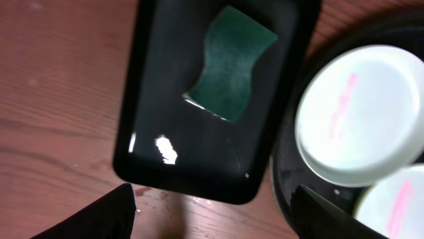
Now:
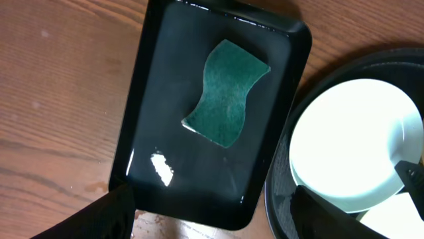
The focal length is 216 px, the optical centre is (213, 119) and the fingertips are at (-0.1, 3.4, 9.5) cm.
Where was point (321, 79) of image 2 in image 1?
[331, 47]
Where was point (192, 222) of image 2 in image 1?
[197, 197]
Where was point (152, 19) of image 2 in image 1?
out of view
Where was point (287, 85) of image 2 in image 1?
[293, 55]
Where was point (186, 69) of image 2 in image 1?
[187, 40]
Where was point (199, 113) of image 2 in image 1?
[202, 86]
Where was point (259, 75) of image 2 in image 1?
[265, 44]
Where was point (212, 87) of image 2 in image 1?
[215, 58]
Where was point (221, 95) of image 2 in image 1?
[225, 67]
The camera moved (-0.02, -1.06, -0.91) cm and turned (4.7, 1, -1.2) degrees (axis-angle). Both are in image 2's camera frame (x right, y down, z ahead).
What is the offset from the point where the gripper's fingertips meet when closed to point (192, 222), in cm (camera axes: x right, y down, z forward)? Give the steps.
Same point in image 1: (197, 197)
Lens distortion: small
Without the rotation = (197, 197) rotated by (-4.7, -1, 1.2) degrees = (191, 217)
Disparity in y = 217 - 222 = -5 px, too small to triangulate
Estimated depth: about 28.8 cm
Right of the camera = (x - centre x) * depth / focal length = (192 - 213) * 28.8 / 216 = -2.8 cm
Down from the camera = (y - centre y) * depth / focal length = (222 - 119) * 28.8 / 216 = 13.7 cm
From the fingertips = (right, down, depth) - fingertips = (-2.8, 13.7, 28.8) - (-0.1, 3.4, 9.5) = (-2.7, 10.3, 19.3) cm
Between the fingers? no
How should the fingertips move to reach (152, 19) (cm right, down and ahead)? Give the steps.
Same point in image 1: out of view, so can't triangulate
Estimated depth: about 25.5 cm
Right of the camera = (x - centre x) * depth / focal length = (152 - 213) * 25.5 / 216 = -7.2 cm
Down from the camera = (y - centre y) * depth / focal length = (19 - 119) * 25.5 / 216 = -11.8 cm
From the fingertips = (right, down, depth) - fingertips = (-7.2, -11.8, 25.5) - (-0.1, 3.4, 9.5) = (-7.1, -15.2, 16.0) cm
Between the fingers? no
